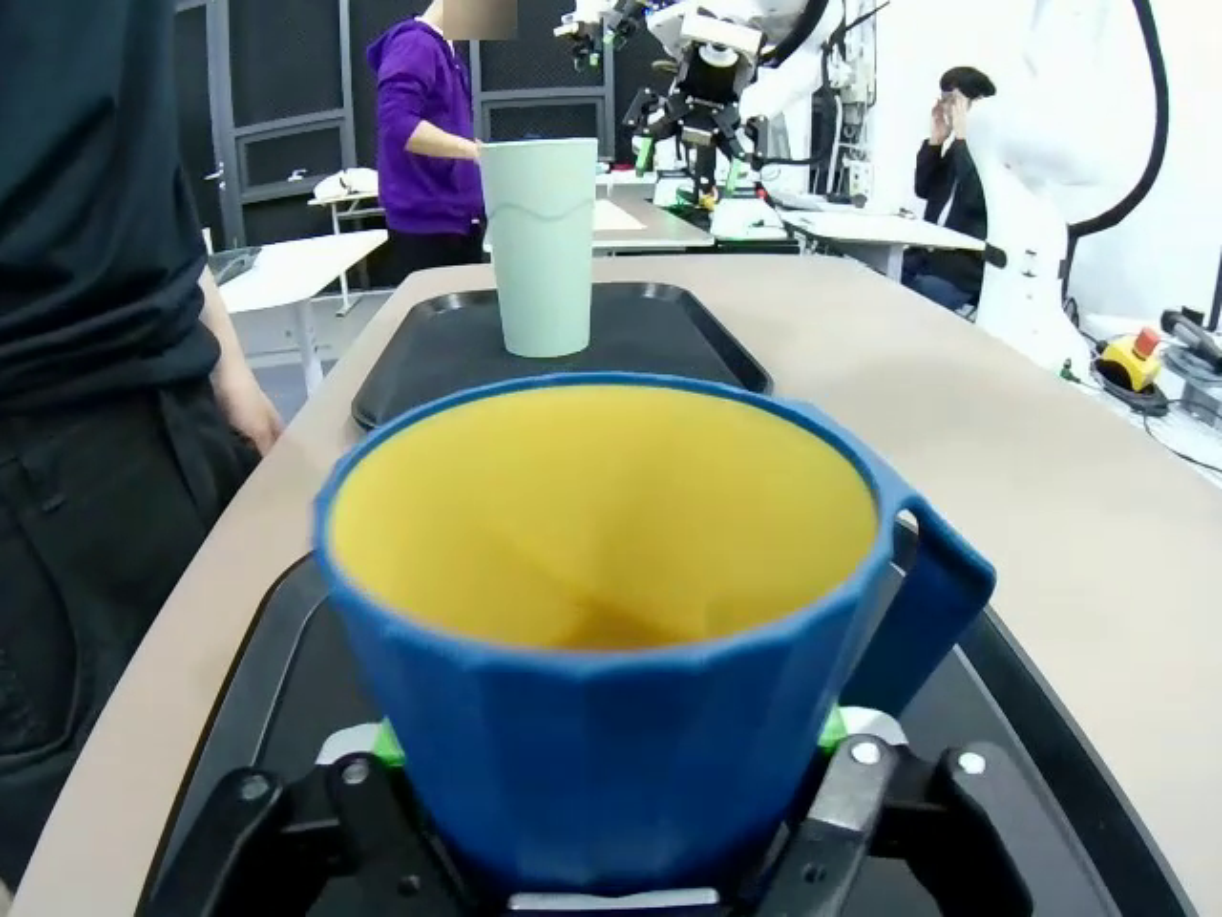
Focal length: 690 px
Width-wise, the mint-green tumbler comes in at 7.1 cm.
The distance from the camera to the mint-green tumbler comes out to 43.7 cm.
